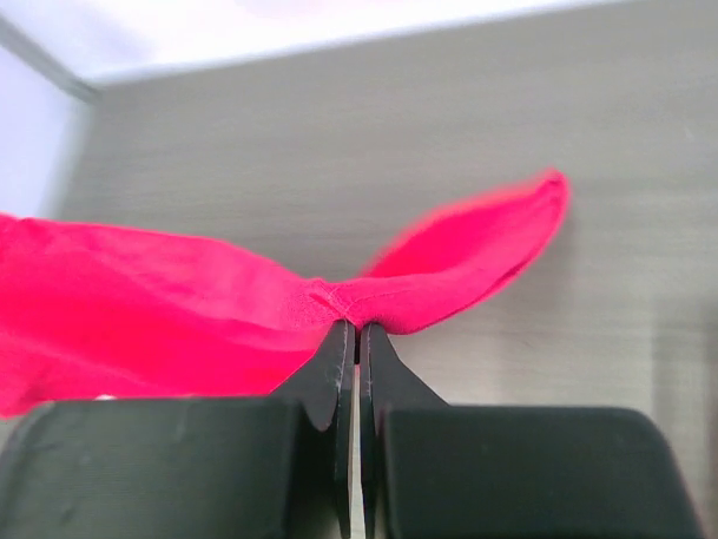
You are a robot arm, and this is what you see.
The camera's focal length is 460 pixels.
> Let me know the depth of point 421,103.
1: 1231 mm 2: 599 mm
2
> Which one is deeper in the image, point 717,420 or point 544,276?
1: point 544,276 2: point 717,420
1
> depth of point 478,399
1: 253 mm 2: 1534 mm 3: 842 mm 4: 462 mm
4
> How far into the scene is point 509,304, counting from the camera?
1: 1057 mm 2: 481 mm
2
> How far away does point 578,172 sit from the point where this was shot?
1: 500 mm 2: 245 mm
1
> Checking: how far is point 544,276 from point 546,398?
1: 123 mm 2: 258 mm 3: 539 mm
1
> the camera and point 546,398 more than 700 mm apart?
1: No 2: Yes
1
